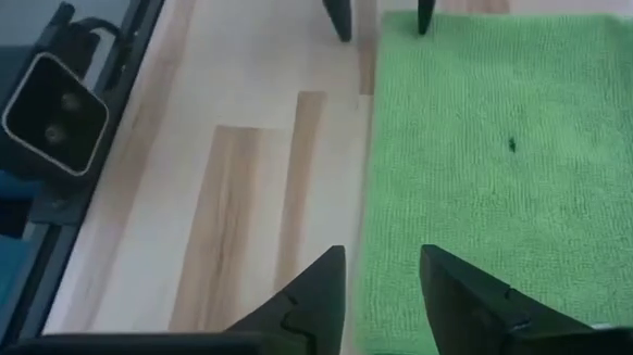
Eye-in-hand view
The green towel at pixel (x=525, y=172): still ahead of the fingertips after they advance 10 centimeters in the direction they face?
no

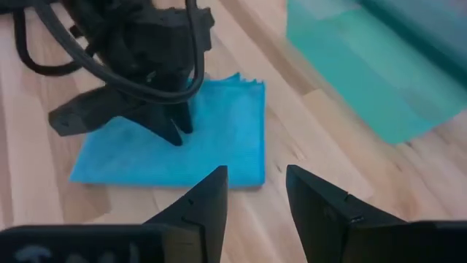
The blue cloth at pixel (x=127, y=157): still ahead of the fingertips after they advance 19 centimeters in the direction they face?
no

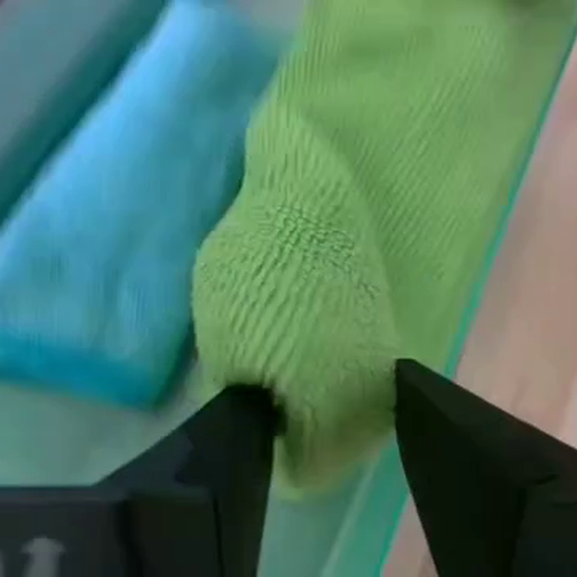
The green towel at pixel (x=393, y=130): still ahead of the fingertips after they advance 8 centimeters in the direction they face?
no

